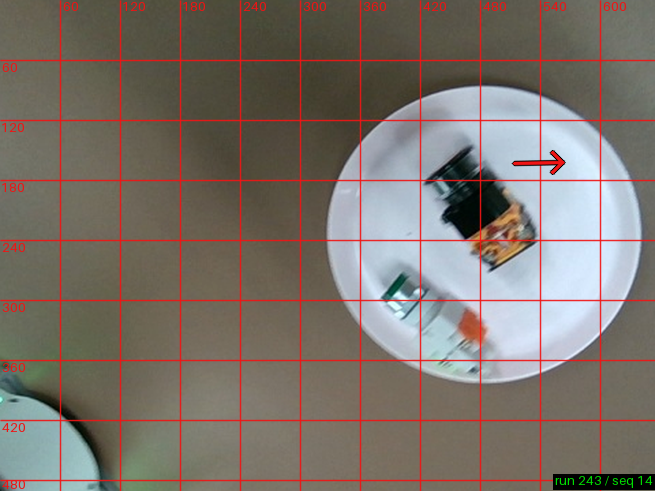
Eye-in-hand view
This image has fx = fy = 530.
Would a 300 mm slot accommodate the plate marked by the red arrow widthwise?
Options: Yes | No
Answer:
Yes
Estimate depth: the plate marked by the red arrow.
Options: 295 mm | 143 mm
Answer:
295 mm
